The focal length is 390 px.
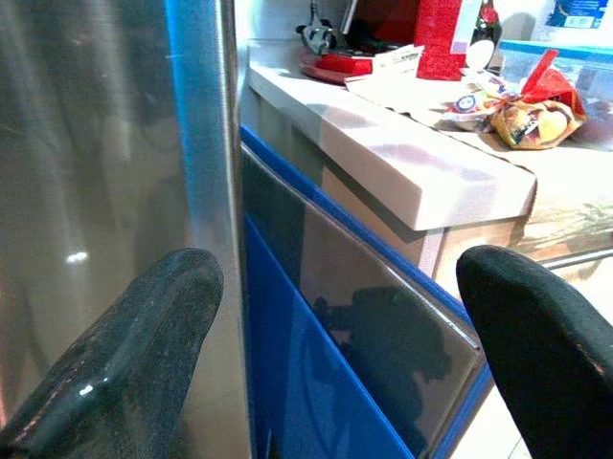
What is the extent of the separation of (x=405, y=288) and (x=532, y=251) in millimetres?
126

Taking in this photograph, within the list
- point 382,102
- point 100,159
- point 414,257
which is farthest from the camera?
point 382,102

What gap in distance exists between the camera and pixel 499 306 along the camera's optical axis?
0.273ft

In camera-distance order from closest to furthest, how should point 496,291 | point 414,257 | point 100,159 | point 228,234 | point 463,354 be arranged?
point 496,291
point 100,159
point 228,234
point 463,354
point 414,257

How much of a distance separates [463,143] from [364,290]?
16.1cm

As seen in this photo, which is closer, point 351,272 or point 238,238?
point 238,238

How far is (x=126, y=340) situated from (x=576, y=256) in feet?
1.355

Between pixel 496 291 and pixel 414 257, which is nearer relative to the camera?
pixel 496 291

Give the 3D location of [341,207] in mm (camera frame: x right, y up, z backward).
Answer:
(32, 21, -380)

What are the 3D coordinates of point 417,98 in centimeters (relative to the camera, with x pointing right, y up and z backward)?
(14.1, 17.0, -50.3)

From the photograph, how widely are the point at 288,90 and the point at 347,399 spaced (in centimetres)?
39.2

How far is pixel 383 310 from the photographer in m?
0.324

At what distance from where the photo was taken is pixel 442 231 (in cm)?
31.0

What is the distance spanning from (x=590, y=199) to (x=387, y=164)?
172 mm

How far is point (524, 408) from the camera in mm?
76

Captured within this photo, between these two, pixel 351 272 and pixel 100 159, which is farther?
pixel 351 272

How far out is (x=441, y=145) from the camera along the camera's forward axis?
0.346 meters

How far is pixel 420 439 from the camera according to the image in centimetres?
29.9

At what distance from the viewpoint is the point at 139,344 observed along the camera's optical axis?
62mm

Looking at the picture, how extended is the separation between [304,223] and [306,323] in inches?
4.09

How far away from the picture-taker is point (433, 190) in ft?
0.899

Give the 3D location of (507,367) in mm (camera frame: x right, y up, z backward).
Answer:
(42, -29, -81)

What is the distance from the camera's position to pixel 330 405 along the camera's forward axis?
1.195 feet
